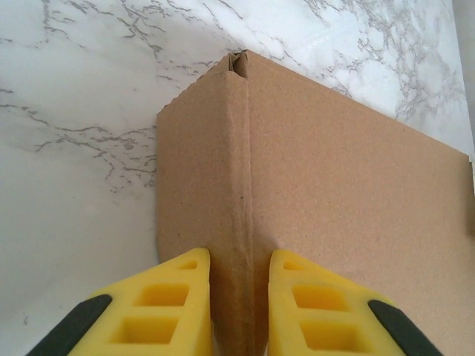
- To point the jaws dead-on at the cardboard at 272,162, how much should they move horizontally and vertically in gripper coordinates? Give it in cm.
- Right: 1.0 cm, then up: 3.0 cm.
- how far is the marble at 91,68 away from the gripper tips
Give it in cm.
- ~9.0 cm.
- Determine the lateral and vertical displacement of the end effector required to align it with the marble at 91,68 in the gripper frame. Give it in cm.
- Left: 5.6 cm, then up: 5.5 cm.
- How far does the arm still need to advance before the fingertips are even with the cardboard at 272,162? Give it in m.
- ~0.016 m.
